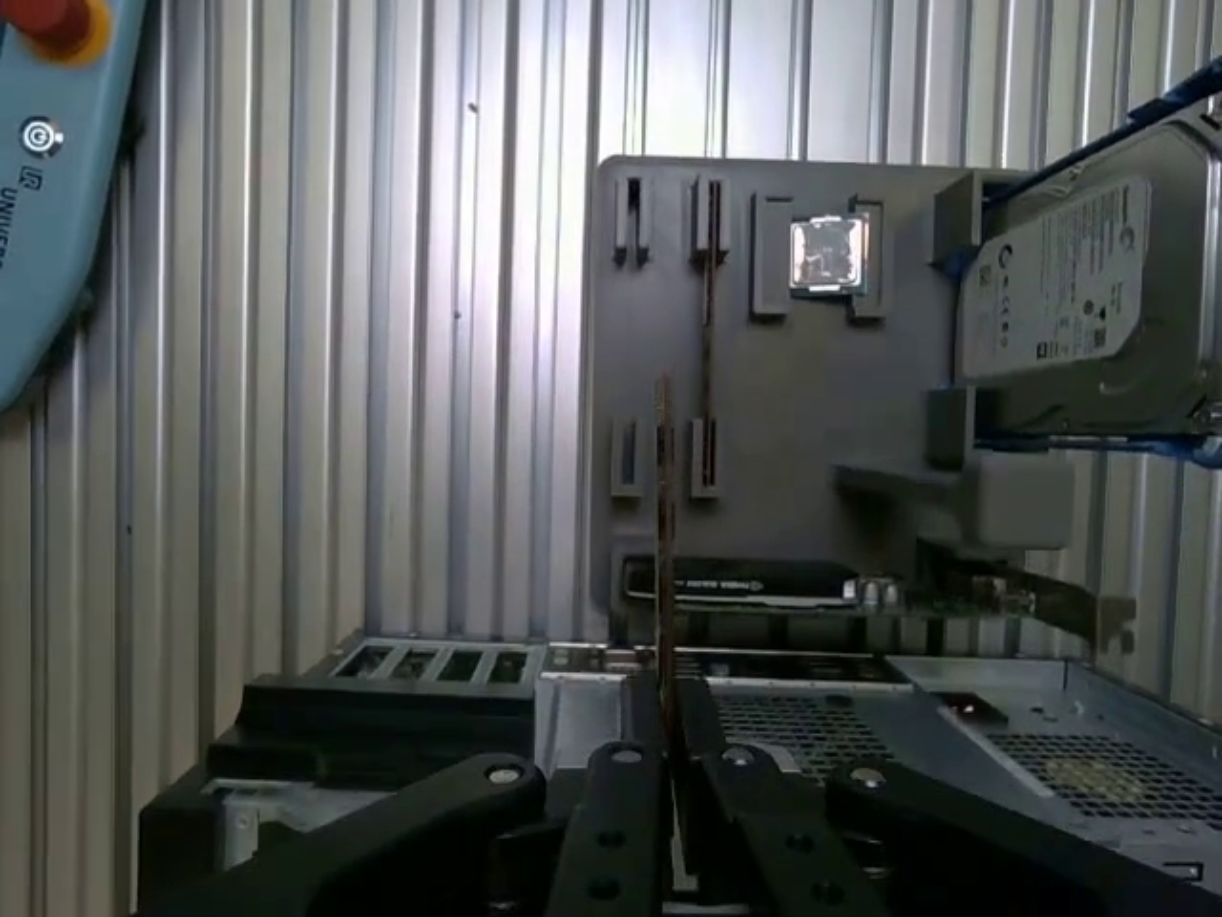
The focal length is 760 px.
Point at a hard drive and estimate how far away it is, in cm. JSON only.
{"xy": [1089, 295], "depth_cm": 26.2}
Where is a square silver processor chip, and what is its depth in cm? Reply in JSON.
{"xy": [829, 247], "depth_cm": 34.5}
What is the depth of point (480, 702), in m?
0.230
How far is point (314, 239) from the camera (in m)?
0.354
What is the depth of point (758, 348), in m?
0.354
